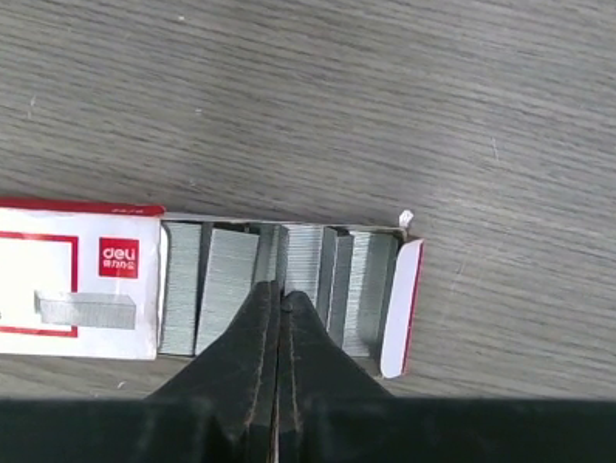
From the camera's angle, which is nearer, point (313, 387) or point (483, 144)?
point (313, 387)

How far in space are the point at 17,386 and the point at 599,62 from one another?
7.13 inches

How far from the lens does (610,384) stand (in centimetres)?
17.7

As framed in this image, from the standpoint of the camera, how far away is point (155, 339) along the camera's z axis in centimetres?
15.6

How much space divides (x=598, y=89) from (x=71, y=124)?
13.8cm

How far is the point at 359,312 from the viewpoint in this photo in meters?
0.164

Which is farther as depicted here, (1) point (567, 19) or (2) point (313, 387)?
(1) point (567, 19)

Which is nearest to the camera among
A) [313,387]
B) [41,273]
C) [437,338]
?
[313,387]

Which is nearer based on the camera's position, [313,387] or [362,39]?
[313,387]

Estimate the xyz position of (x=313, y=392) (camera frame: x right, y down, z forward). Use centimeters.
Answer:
(0.1, 2.2, 8.3)

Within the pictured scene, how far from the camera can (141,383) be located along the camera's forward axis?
6.70 inches

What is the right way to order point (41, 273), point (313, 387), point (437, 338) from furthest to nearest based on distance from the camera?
point (437, 338) → point (41, 273) → point (313, 387)

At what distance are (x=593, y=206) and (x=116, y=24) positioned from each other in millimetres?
135

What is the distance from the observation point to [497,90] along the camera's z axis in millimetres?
159

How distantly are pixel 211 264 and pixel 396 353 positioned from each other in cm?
5.6

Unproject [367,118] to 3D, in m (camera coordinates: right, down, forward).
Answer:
(0.015, -0.029, 0.158)

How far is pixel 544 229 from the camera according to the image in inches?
6.56

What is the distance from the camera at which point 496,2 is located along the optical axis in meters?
0.154

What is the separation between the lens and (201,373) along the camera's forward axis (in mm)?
90

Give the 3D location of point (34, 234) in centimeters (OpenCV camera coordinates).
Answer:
(-6.8, 0.1, 14.9)

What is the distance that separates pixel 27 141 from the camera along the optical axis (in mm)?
155

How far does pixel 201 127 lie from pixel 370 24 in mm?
51

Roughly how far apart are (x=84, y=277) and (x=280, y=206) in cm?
5.4
